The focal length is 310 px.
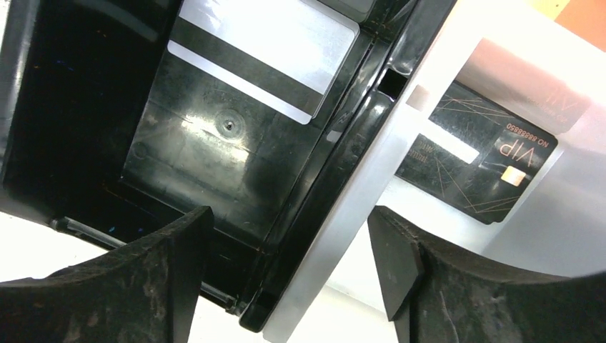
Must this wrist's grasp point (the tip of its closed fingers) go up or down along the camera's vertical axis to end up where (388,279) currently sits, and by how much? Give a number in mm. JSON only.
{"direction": "down", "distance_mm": 24}

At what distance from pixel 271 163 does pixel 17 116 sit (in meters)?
0.110

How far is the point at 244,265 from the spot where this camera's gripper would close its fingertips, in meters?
0.055

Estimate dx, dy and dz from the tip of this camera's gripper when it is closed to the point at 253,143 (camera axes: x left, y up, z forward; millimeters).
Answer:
(23, 36, 30)

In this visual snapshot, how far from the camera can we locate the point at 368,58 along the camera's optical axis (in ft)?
0.469

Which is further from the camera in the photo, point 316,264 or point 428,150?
point 428,150

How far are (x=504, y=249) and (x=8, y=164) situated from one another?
234mm

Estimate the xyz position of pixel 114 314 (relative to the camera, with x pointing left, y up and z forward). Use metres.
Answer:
(0.044, -0.033, 0.071)

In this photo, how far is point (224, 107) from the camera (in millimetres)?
175

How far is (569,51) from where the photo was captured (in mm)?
92

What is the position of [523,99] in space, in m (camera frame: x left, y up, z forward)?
(-0.097, 0.033, 0.137)

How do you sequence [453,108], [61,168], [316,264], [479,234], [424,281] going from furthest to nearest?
[479,234] > [453,108] > [61,168] > [316,264] > [424,281]

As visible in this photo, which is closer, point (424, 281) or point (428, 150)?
point (424, 281)

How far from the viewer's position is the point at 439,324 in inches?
3.02

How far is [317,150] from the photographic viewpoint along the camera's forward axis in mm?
171

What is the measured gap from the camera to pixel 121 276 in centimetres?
7.4

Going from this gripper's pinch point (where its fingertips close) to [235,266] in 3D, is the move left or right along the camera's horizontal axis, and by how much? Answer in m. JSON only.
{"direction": "left", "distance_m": 0.033}

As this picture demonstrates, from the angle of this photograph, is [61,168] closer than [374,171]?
No

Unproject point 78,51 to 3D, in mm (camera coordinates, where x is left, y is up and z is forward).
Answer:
(84, 45, 113)

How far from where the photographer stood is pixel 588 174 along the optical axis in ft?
0.481

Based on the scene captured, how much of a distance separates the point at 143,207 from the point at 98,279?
0.420ft

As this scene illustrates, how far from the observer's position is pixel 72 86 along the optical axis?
4.67 inches

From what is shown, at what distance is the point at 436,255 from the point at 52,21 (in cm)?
13.7

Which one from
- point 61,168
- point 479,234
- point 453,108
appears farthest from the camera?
point 479,234

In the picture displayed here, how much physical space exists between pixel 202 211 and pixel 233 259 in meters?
0.057

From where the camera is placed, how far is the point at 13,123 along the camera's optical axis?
104 millimetres

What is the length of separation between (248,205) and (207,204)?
1.03 inches
